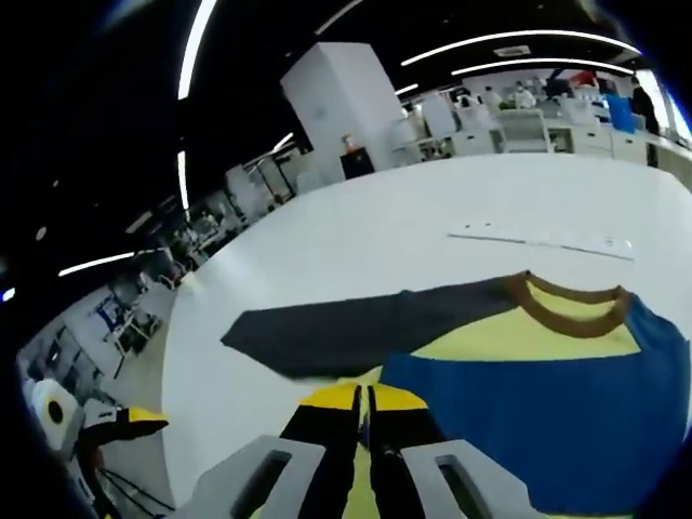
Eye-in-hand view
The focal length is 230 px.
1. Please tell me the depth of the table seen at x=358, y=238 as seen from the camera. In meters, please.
0.467 m
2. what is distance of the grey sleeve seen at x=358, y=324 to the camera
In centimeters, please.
25.4 cm
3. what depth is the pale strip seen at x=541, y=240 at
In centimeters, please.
23.0 cm
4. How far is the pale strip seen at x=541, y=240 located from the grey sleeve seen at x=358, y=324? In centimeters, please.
26.3 cm
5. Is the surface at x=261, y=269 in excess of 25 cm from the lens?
yes
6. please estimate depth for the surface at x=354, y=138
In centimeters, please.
242.5 cm
